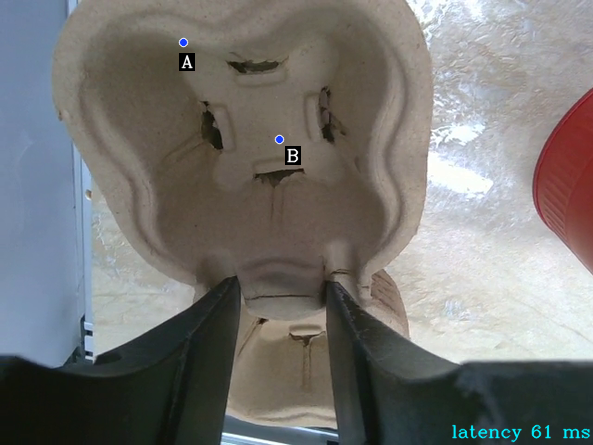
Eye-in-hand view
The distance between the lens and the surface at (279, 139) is 14.7 centimeters.
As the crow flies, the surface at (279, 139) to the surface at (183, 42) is 5.4 centimeters.
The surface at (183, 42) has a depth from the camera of 10.2 centimeters.
